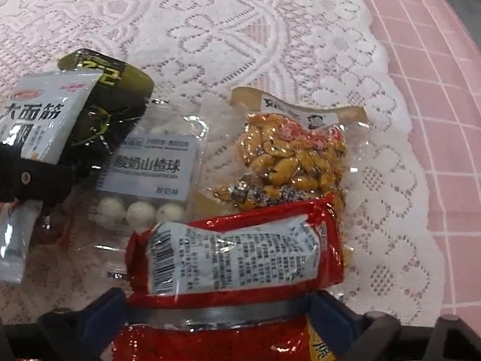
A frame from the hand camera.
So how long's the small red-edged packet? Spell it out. one hundred millimetres
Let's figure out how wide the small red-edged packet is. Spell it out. forty-one millimetres
